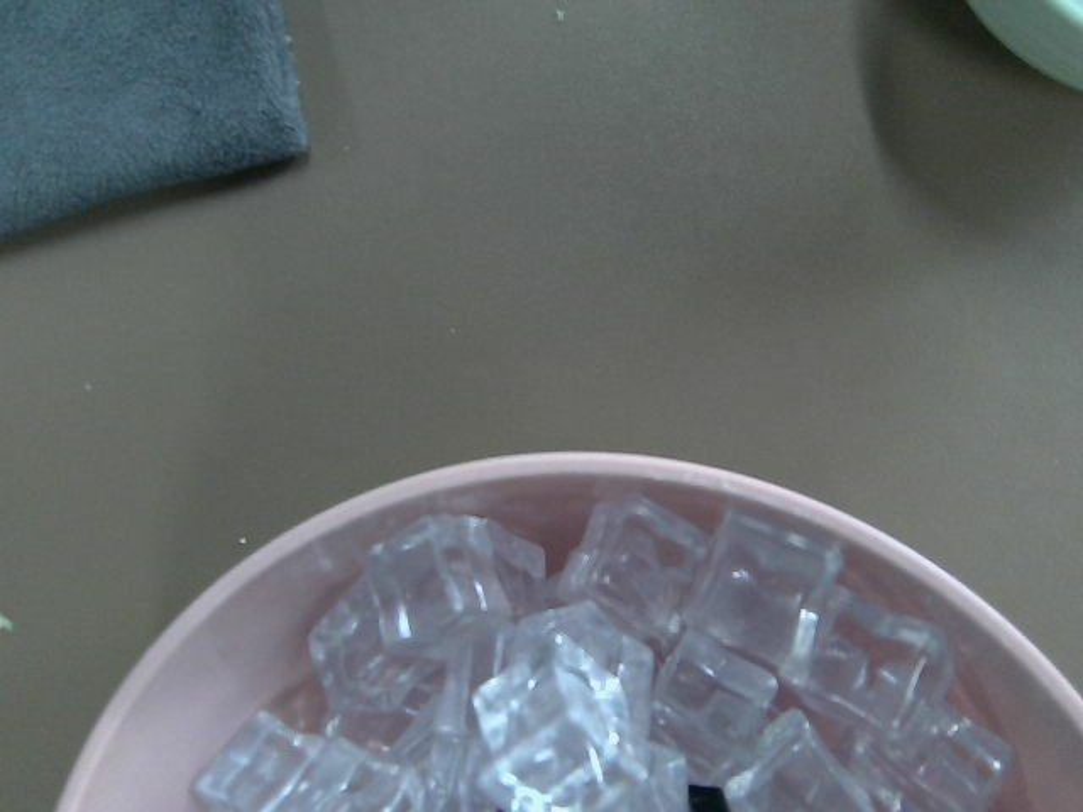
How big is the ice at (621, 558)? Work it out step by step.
Real size ≈ 2.4 cm
Edge pixels: (582, 539), (688, 592)
Apparent size = √((688 - 582)² + (592 - 539)²) = 119 px
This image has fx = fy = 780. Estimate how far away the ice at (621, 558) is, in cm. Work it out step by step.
Distance from the camera = focal length · real size / apparent size = 780 · 2.4 / 119 = 15.7 cm
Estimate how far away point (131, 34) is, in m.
0.232
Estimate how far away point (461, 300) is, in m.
0.233
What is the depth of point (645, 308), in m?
0.227
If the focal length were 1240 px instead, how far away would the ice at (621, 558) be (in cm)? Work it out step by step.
Distance from the camera = focal length · real size / apparent size = 1240 · 2.4 / 119 = 25.0 cm
